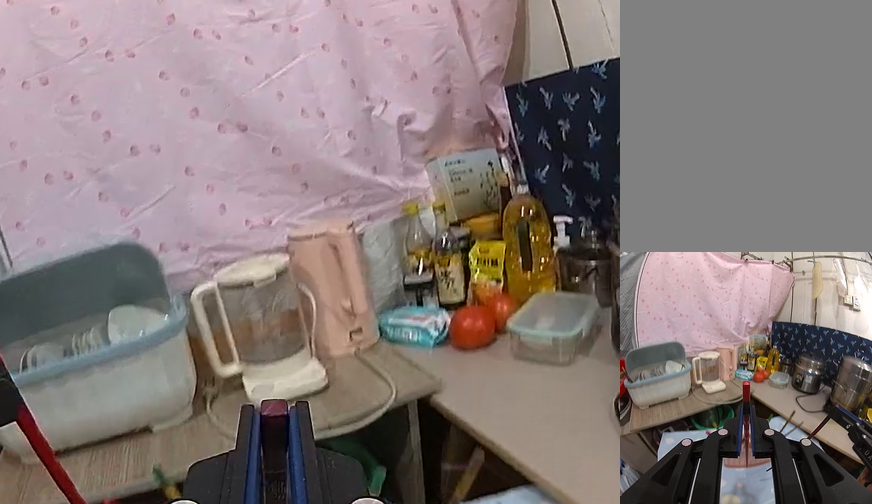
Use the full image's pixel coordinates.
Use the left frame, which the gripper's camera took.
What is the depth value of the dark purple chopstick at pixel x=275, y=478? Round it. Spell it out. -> Twelve centimetres.
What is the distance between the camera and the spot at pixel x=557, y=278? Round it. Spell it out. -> Ninety-three centimetres.
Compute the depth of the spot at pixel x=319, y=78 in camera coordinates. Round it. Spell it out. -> One hundred three centimetres.
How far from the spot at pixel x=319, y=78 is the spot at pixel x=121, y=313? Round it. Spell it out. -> Sixty-seven centimetres.
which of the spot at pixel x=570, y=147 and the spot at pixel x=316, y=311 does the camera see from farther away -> The spot at pixel x=570, y=147.
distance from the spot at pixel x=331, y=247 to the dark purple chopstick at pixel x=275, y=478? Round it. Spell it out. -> Seventy-five centimetres.
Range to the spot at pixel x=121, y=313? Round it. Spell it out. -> Eighty-five centimetres.
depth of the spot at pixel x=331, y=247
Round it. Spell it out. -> Eighty-six centimetres.
